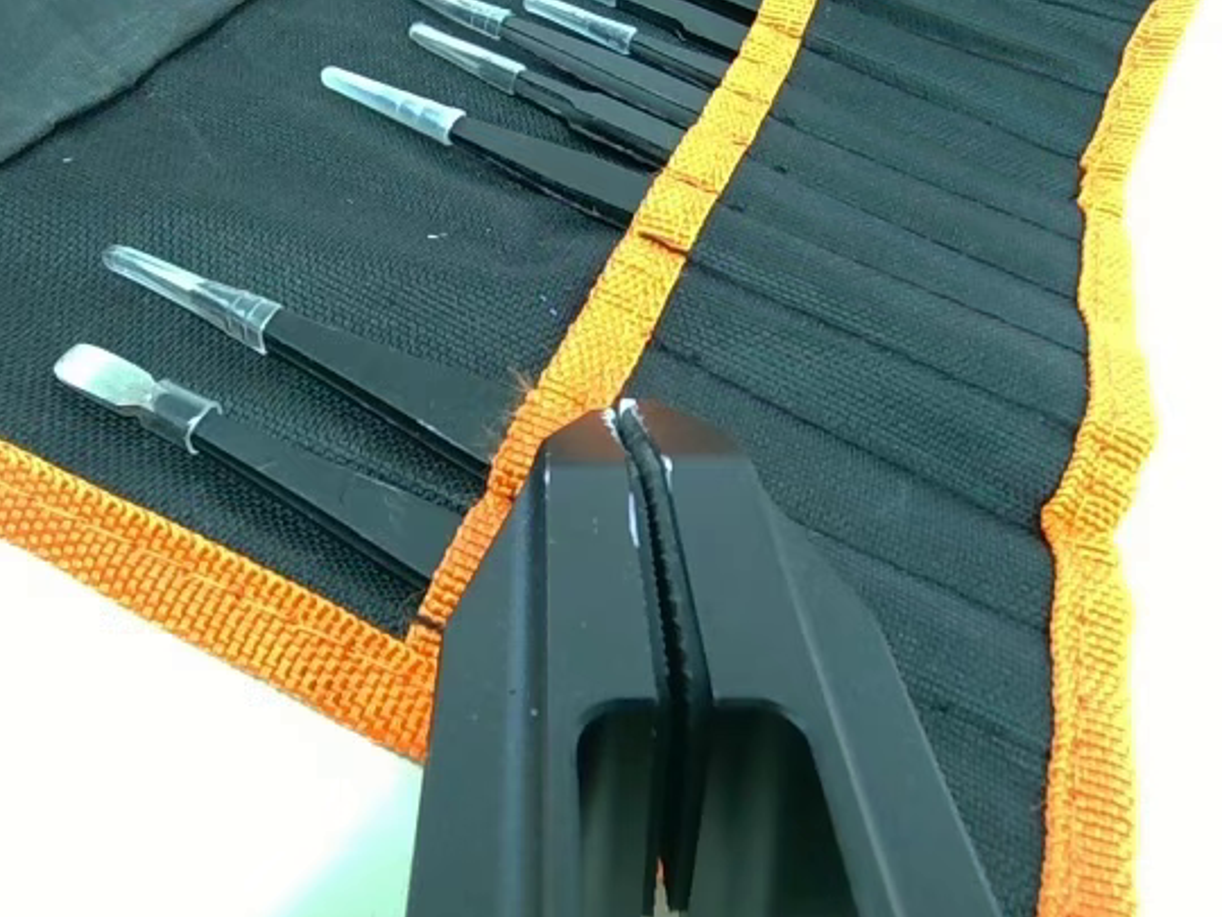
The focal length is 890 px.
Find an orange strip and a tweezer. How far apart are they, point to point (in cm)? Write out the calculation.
Orange strip: pixel (603, 347), depth: about 12.1 cm
Tweezer: pixel (385, 521), depth: about 10.6 cm
Offset across the image: about 3.5 cm
Depth offset = 12.1 - 10.6 = 1.5 cm
Distance = sqrt(offset across the image^2 + depth offset^2) = sqrt(3.5^2 + 1.5^2) = 3.8 cm
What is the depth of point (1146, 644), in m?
0.104
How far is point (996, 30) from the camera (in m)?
0.181
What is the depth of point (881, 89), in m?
0.170
